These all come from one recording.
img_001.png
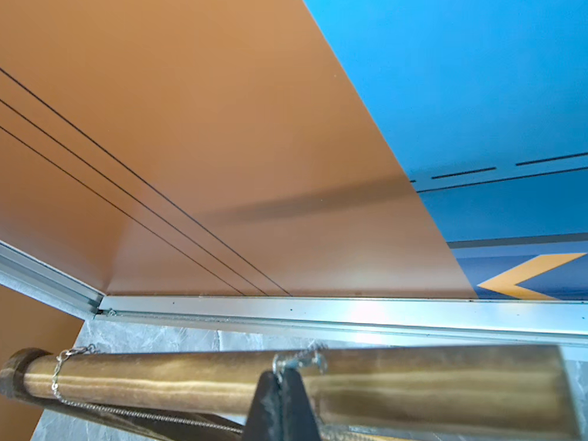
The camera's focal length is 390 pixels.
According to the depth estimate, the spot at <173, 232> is 0.40 metres from the camera.
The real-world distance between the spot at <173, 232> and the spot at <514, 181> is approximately 0.30 metres.
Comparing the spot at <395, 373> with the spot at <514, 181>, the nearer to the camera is the spot at <395, 373>.
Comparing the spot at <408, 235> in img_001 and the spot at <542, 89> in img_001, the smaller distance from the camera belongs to the spot at <542, 89> in img_001.
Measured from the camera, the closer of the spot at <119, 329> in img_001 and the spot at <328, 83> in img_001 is the spot at <328, 83> in img_001.
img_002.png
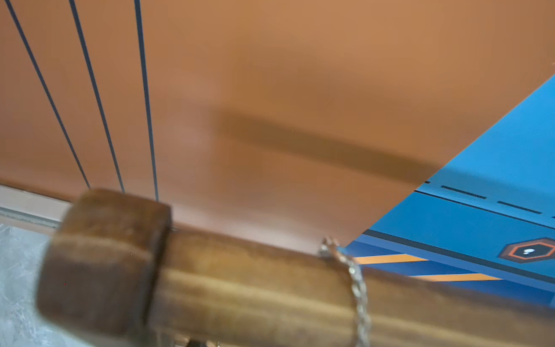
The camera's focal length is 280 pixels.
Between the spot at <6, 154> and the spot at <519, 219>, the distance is 0.45 metres.
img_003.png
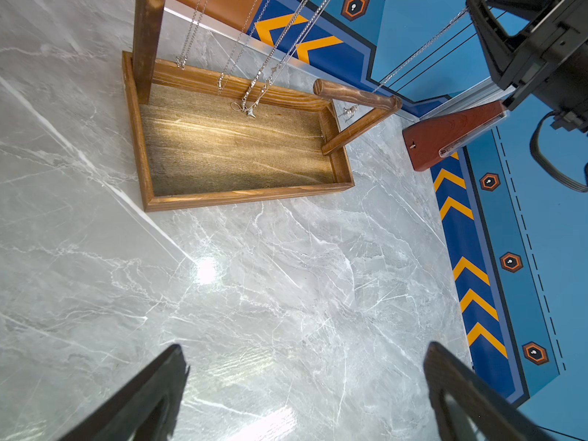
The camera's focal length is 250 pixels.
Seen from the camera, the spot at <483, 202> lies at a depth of 0.63 metres.
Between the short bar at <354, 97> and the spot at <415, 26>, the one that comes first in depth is the short bar at <354, 97>.
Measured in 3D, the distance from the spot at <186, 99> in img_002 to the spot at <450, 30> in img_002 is 0.14 metres.
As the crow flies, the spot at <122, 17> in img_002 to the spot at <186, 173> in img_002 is 0.12 metres.
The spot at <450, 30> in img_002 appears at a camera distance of 0.14 metres.
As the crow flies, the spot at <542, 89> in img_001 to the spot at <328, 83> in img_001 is 0.10 metres.
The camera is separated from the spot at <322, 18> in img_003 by 0.41 metres.
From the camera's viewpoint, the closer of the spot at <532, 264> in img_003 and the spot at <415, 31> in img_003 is the spot at <415, 31> in img_003.
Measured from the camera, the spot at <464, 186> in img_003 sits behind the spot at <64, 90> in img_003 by 0.42 metres.
